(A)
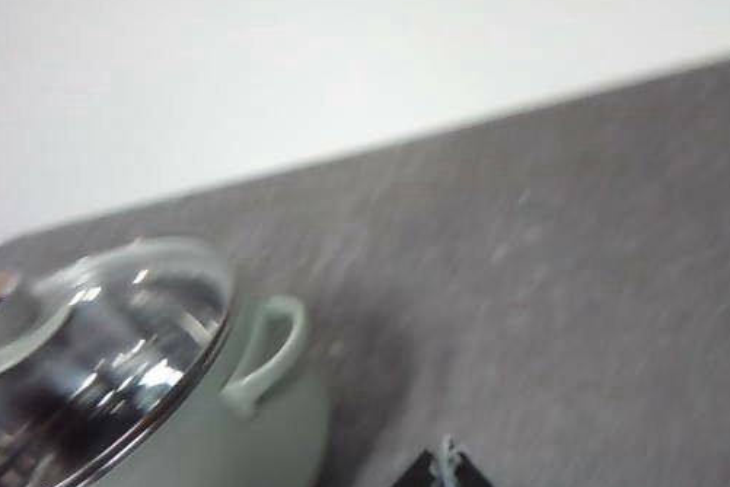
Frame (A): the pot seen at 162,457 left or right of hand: left
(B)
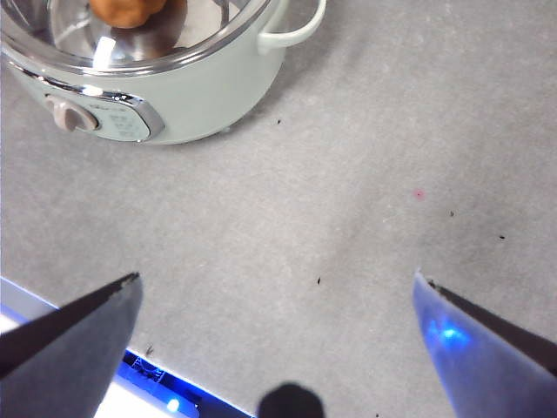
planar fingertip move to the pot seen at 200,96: left by 6.7 cm, up by 4.2 cm
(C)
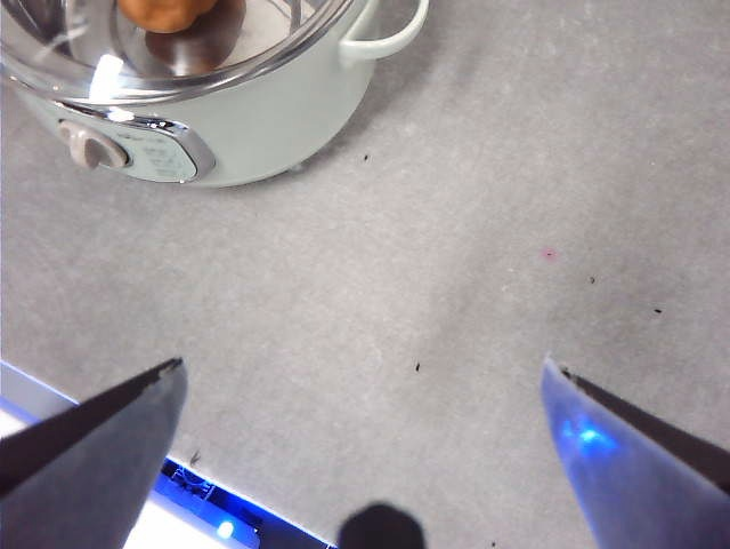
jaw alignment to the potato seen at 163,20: left by 13.5 cm, up by 10.3 cm
